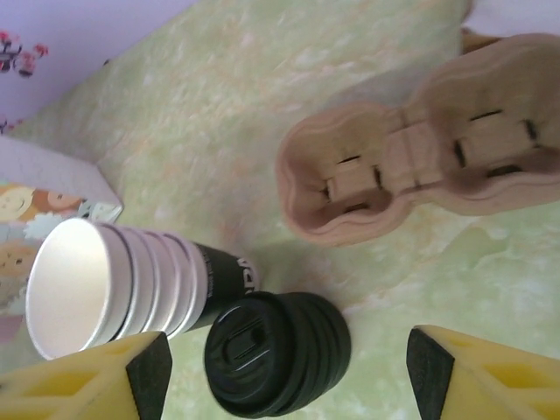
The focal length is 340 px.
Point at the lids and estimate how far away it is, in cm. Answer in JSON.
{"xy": [278, 353], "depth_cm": 22.6}
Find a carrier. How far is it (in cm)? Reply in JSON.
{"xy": [420, 166], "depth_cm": 23.2}
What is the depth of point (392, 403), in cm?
27.1
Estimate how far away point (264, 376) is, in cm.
22.3
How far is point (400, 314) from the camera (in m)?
0.281
